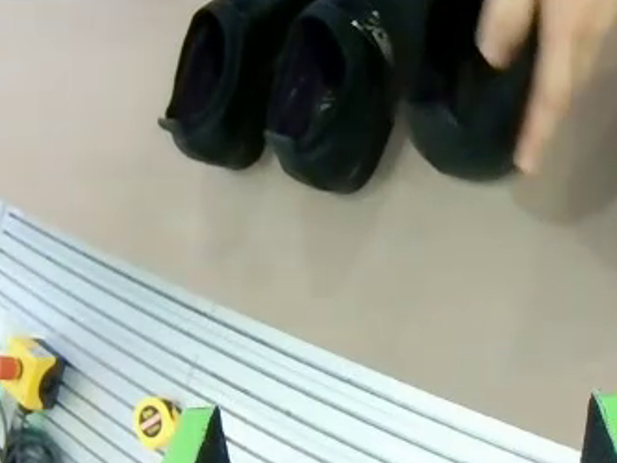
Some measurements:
[request] What distance separates the shoes seen at 243,43 from the camera? A rough figure will do.
[reply] 544mm
[request] Does the surface at 23,95 lie farther from the camera than the surface at 302,176?
[reply] yes
[request] How far into the scene is the surface at 39,312, counting from the camera? A rough figure will do.
[reply] 952mm
